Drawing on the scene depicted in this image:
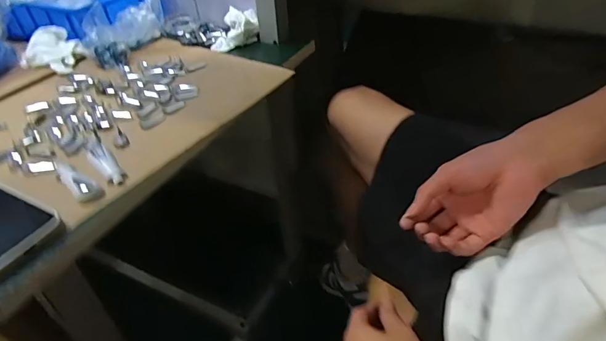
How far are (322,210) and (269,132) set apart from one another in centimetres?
37.6

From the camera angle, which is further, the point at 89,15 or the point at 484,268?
the point at 89,15

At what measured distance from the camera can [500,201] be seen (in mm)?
395

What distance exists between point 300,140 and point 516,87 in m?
0.49

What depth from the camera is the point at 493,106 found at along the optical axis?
34.93 inches

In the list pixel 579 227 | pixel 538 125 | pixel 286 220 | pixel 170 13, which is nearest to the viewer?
pixel 579 227

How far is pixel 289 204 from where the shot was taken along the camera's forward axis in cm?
121.6

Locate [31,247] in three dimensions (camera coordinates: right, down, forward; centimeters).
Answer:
(-24.8, 7.1, 36.9)

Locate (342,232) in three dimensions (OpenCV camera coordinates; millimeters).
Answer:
(123, 194, 1252)

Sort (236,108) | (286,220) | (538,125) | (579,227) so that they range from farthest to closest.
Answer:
(286,220) > (236,108) > (538,125) > (579,227)

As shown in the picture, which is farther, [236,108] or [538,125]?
[236,108]

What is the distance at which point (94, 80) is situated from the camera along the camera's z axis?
2.113ft

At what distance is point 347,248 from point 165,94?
511 millimetres

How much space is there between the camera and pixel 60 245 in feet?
1.26

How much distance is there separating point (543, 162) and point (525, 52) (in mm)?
572

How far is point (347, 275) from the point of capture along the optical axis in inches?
36.44

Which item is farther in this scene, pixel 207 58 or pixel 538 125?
pixel 207 58

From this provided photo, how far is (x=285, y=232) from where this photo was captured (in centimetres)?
123.9

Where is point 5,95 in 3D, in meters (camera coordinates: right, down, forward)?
(-0.451, -0.115, 0.613)

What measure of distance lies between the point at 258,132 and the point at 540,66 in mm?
624

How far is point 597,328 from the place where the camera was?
286mm

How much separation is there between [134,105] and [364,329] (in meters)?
0.42

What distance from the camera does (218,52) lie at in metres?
0.70
